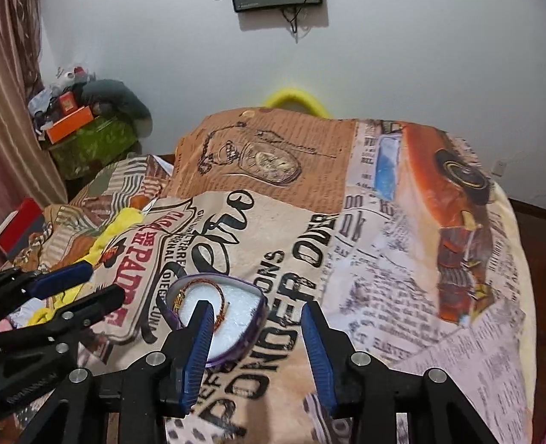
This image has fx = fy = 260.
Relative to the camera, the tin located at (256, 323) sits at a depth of 0.242 m.
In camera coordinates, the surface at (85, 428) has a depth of 0.039 m.
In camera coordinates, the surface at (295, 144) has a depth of 0.607 m.
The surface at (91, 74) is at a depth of 1.283 m.
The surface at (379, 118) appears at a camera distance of 1.189 m.
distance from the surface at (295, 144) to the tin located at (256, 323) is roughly 0.465 m
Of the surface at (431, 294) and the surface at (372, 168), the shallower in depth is the surface at (431, 294).
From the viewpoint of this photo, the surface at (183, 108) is 1.402 m away.
